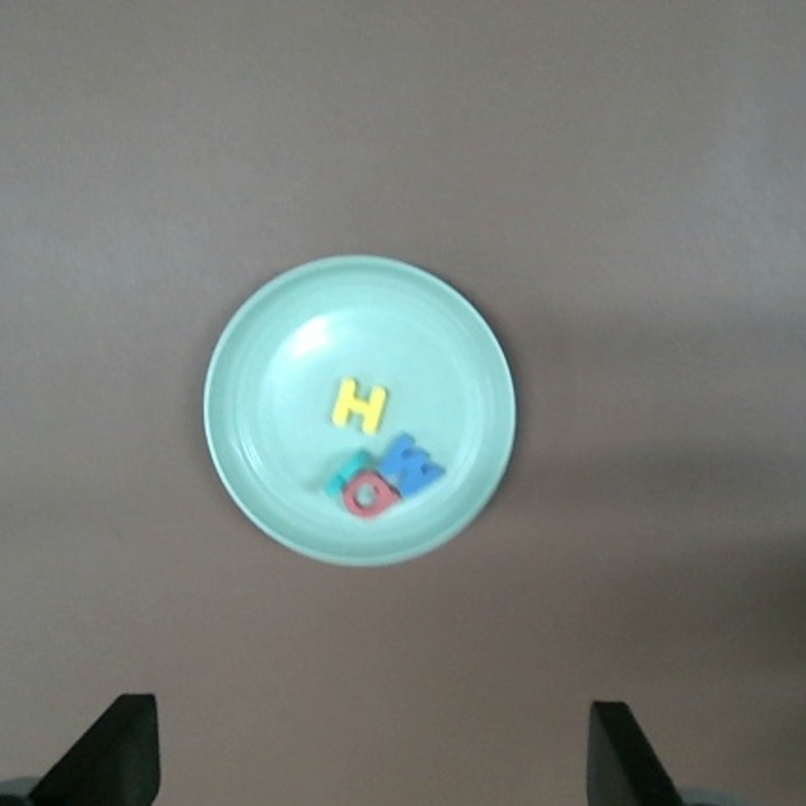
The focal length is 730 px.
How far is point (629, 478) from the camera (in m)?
0.514
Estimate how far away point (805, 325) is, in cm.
49.5
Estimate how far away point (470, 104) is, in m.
0.458
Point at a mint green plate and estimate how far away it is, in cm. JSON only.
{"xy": [374, 321], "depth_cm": 47.9}
